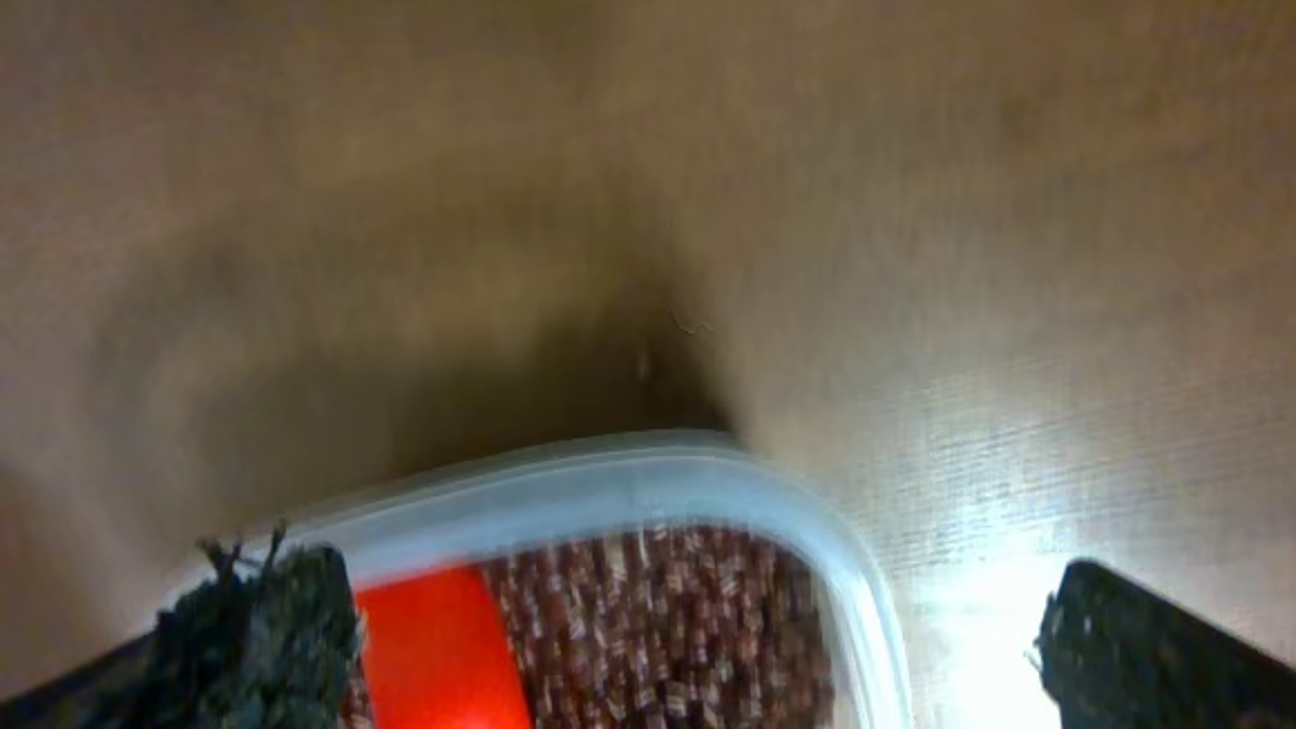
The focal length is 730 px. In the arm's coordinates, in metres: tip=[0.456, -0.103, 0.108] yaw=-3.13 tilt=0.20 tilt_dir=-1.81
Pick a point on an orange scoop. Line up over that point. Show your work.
Orange scoop: at (443, 683)
Where the gripper would land: (697, 452)
Gap right in the image ≈ -0.058 m
Gap up in the image ≈ -0.062 m
Image right, in the arm's axes = (cos(yaw), sin(yaw)) = (cos(-3.13), sin(-3.13)) = (-1.000, -0.012)
Image up, in the arm's axes = (-sin(yaw), cos(yaw)) = (0.012, -1.000)
Move = gap right × image right + gap up × image up = -0.058 × (-1.000, -0.012) + (-0.062) × (0.012, -1.000) = (0.057, 0.063) m
New position = tip + move = (0.456, -0.103) + (0.057, 0.063) = (0.513, -0.040) m
Distance to move = √(0.057² + 0.063²) = 0.085 m
Lined up already (within 0.02 m)? 0.085 ≥ 0.02, so no
